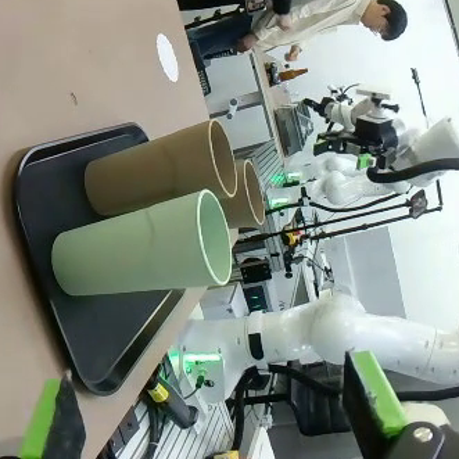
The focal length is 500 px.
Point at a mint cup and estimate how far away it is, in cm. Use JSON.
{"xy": [146, 258], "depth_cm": 41.3}
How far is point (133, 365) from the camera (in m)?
0.546
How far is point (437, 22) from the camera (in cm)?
305.3
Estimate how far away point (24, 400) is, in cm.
37.3
